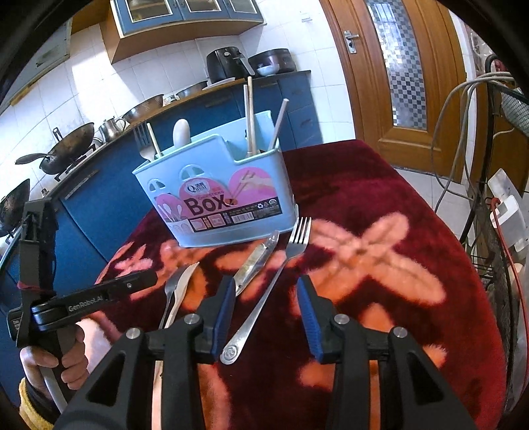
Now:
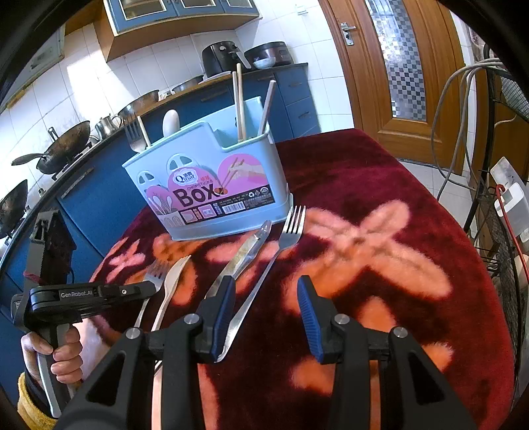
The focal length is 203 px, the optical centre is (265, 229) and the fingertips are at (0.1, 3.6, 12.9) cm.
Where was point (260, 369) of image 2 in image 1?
[270, 370]
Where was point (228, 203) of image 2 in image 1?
[238, 213]
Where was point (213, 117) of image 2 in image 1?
[223, 128]
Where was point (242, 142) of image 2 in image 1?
[253, 156]
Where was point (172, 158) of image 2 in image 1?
[184, 169]
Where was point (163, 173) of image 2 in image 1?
[174, 182]
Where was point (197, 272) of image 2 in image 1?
[207, 278]
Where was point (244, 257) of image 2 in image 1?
[253, 265]
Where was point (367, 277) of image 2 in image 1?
[368, 285]
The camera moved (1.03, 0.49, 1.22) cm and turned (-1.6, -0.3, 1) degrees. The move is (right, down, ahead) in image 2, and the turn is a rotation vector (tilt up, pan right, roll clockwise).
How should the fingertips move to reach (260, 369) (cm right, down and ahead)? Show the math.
Match in image 1: (270, 370)
Lens distortion: too large to triangulate
Depth: about 11.8 cm
Right of the camera: about -0.4 cm
Down from the camera: about 9.9 cm
From the fingertips = (right, down, depth) - fingertips = (-0.4, 9.9, 11.8) - (0.1, 3.6, 12.9) = (-0.5, 6.3, -1.1) cm
Between the fingers? no
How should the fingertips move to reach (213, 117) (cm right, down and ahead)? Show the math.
Match in image 1: (223, 128)
Lens distortion: too large to triangulate
Depth: about 22.1 cm
Right of the camera: about -6.5 cm
Down from the camera: about -14.1 cm
From the fingertips = (right, down, depth) - fingertips = (-6.5, -14.1, 22.1) - (0.1, 3.6, 12.9) = (-6.6, -17.7, 9.2) cm
Between the fingers? no
